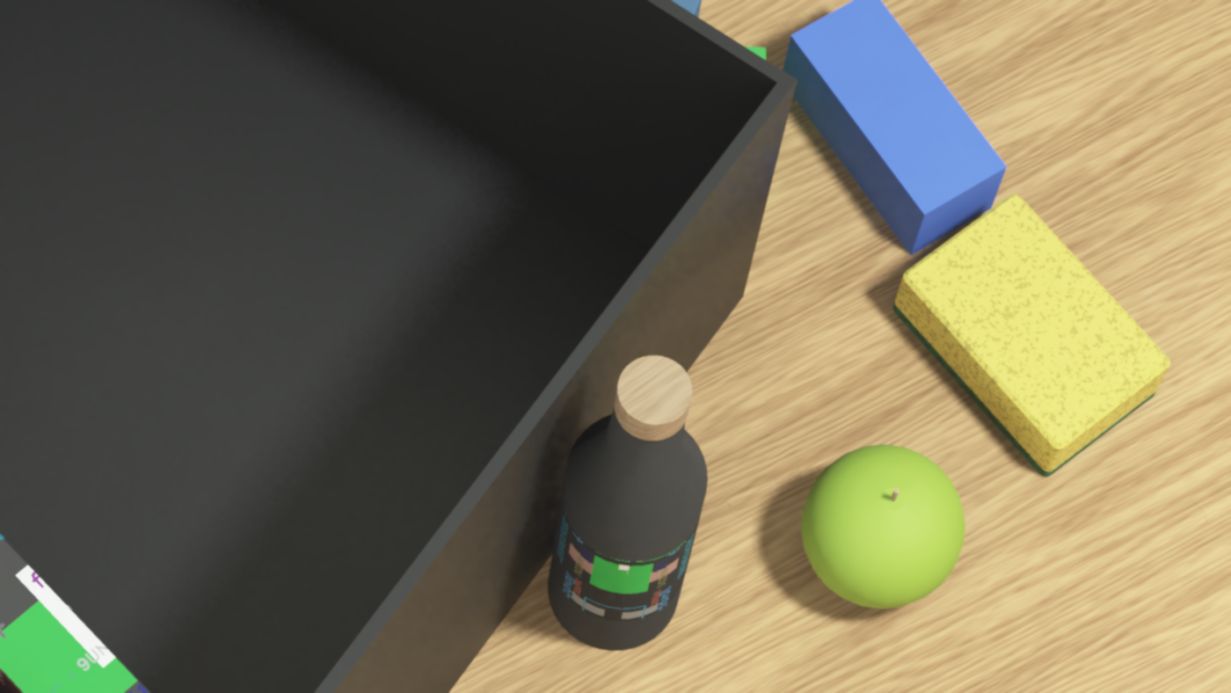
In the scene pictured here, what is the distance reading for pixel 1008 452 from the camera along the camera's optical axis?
1797mm

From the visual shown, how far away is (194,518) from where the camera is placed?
1752 mm

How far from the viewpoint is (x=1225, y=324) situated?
1831mm

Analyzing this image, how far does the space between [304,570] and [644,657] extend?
15.8 cm

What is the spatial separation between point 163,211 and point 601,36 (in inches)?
10.01

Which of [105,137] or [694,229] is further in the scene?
[105,137]

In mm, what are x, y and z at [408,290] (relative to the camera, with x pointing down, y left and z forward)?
(-26, 97, 1805)

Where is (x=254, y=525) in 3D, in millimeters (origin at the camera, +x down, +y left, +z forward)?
(81, 163, 1753)

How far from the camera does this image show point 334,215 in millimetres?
1817

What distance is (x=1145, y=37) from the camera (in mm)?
1891

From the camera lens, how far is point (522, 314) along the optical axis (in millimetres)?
1804

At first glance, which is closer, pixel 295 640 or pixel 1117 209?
pixel 295 640

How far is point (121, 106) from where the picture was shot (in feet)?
6.011

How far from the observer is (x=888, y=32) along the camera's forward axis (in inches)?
72.05

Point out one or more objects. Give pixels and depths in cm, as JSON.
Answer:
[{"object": "bottle", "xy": [629, 513], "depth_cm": 160.5}]

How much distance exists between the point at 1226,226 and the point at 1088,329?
0.371ft

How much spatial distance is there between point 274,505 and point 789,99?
1.034 feet

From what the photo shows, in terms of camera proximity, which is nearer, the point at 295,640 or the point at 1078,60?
the point at 295,640
